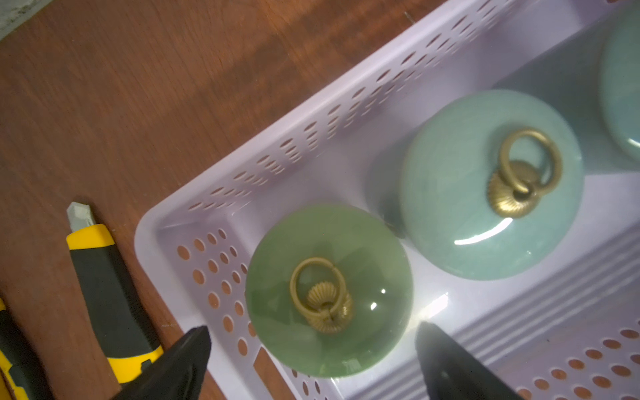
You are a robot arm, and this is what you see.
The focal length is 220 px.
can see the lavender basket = 1.
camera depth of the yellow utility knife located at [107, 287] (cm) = 18
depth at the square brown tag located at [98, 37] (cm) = Not in this picture.
